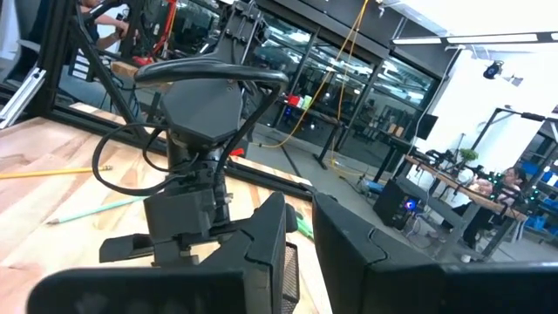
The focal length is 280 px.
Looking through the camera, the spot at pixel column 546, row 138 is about 339.4 centimetres away.
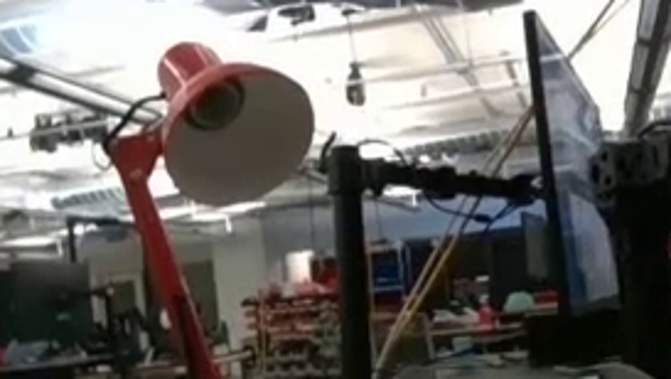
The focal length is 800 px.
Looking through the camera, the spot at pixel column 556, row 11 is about 399.1 centimetres away.
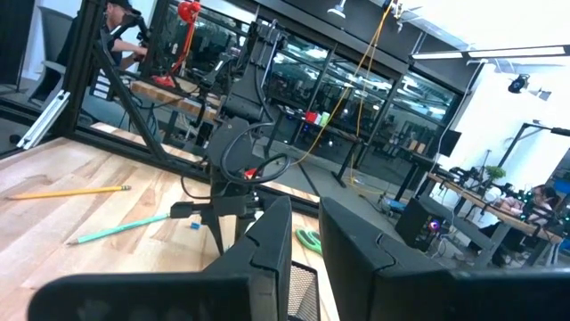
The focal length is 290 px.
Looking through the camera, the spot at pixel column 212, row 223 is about 45.7 centimetres away.
